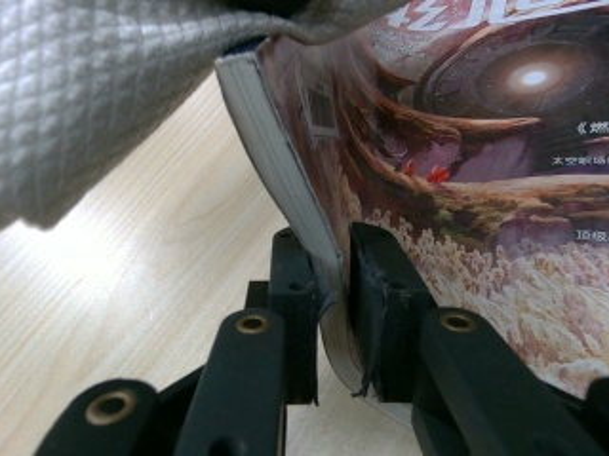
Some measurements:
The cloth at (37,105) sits 1.8 inches from the camera.
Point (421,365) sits 2.9 inches from the camera.
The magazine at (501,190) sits 6.0 inches from the camera.
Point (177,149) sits 10.4 inches from the camera.
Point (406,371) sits 3.0 inches from the camera.
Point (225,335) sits 2.6 inches from the camera.
